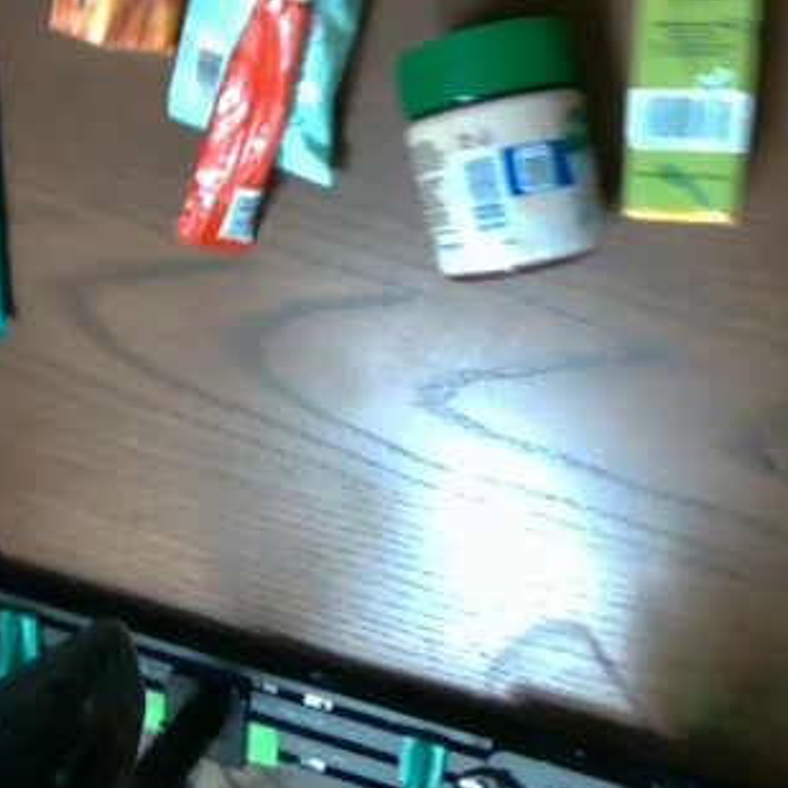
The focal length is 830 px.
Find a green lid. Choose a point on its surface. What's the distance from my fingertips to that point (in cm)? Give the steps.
Where the fingertips would meet: at (495, 677), depth ≈ 9.5 cm
Green lid: at (508, 57), depth ≈ 27.5 cm
Forward = object depth − fingertip depth = 27.5 − 9.5 = 18.0 cm
Right of the fingertips ≈ 0.4 cm
Down from the fingertips ≈ -14.0 cm
Straight-line distance = √(forward² + right² + down²) = √(18.0² + 0.4² + (-14.0)²) = 22.8 cm
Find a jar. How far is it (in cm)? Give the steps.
Pixel: (501, 156)
Edge pixels: (475, 30), (528, 266)
Apparent size = √((528 − 475)² + (266 − 30)²) = 242 px
Actual size ≈ 8.0 cm
Depth = focal length × actual size / apparent size = 830 × 8.0 / 242 = 27.4 cm
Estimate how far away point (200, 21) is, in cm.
33.8
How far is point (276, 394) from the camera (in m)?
0.40
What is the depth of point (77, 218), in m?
0.40
